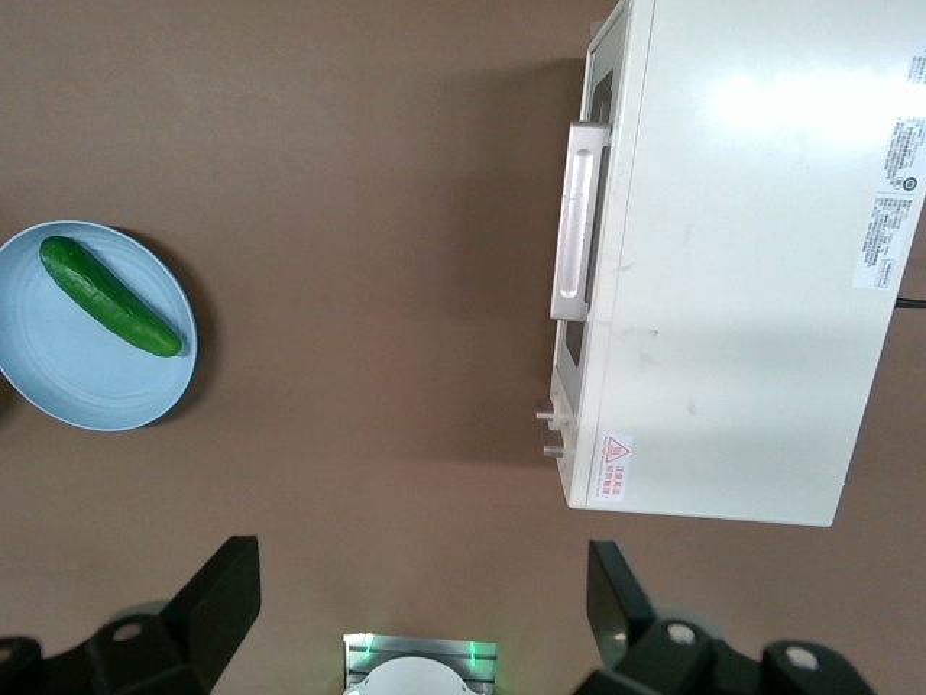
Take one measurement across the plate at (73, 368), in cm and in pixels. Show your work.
True span ≈ 22.3 cm
Edge pixels: (98, 225), (98, 429)
Span in pixels = 429 - 225 = 204 px
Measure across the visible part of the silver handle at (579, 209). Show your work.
True span ≈ 13.1 cm
Edge pixels: (566, 319), (590, 123)
Span in pixels = sqrt((590 - 566)^2 + (319 - 123)^2) = 197 px
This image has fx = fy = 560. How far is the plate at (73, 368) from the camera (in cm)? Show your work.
Depth = focal length * true span / span in pixels = 560 * 22.3 / 204 = 61.2 cm
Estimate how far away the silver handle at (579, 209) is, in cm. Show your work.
Depth = focal length * true span / span in pixels = 560 * 13.1 / 197 = 37.2 cm
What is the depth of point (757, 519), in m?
0.417
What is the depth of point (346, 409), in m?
0.624
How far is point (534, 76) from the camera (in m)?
0.526
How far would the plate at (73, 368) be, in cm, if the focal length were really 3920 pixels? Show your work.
Depth = focal length * true span / span in pixels = 3920 * 22.3 / 204 = 428.5 cm
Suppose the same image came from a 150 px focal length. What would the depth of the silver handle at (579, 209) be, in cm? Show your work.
Depth = focal length * true span / span in pixels = 150 * 13.1 / 197 = 10.0 cm
